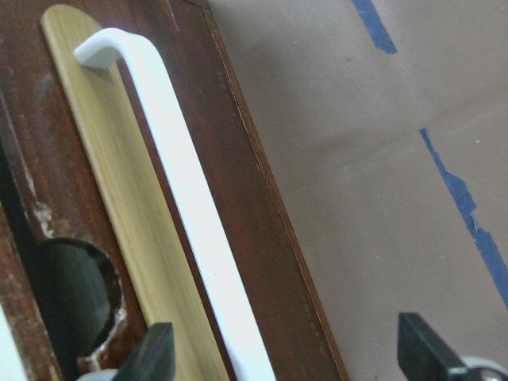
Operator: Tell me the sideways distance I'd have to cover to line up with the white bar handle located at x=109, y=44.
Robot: Approximately 2.6in to the left.
